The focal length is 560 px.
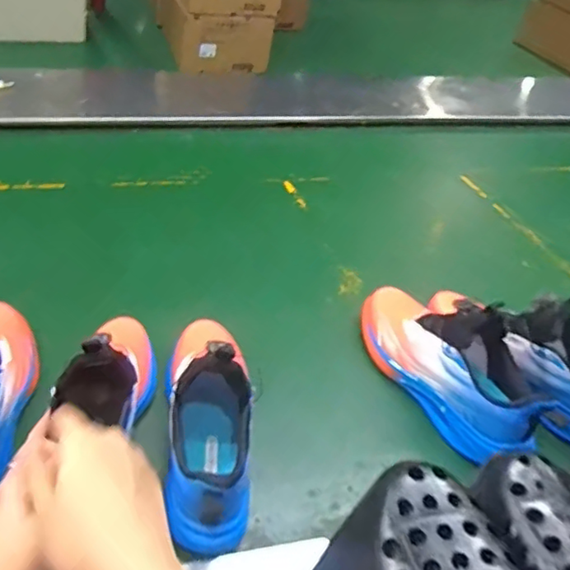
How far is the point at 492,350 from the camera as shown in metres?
0.707

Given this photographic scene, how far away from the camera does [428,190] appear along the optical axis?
108.2cm

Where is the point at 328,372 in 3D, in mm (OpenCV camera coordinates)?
(48, 101, 742)

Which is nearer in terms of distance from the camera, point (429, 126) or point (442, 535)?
point (442, 535)

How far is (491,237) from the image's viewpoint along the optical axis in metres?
1.013

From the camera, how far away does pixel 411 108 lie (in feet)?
4.498

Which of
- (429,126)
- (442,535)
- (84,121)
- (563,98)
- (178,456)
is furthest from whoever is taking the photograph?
(563,98)

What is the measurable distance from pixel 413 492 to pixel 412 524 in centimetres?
1.8

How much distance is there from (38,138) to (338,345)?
63.5 centimetres

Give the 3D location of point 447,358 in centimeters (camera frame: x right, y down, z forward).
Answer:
(17.3, 7.3, 68.0)

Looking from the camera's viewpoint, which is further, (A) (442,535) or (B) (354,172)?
(B) (354,172)

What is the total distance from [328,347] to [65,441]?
459mm

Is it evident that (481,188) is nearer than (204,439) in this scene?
No

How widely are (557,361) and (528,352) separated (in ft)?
0.113

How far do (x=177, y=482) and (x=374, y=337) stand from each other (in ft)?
1.077

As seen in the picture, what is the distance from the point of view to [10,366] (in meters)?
0.565

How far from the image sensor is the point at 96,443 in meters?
0.343

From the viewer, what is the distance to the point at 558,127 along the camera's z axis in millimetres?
1516

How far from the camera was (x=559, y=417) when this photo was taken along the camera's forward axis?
2.060 feet

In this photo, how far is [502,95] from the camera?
190.7cm

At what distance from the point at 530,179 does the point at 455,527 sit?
1013 millimetres

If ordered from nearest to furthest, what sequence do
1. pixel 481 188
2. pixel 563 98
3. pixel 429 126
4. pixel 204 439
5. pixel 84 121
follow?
pixel 204 439 < pixel 84 121 < pixel 481 188 < pixel 429 126 < pixel 563 98

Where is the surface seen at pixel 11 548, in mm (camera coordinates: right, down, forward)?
(-203, 190, 428)
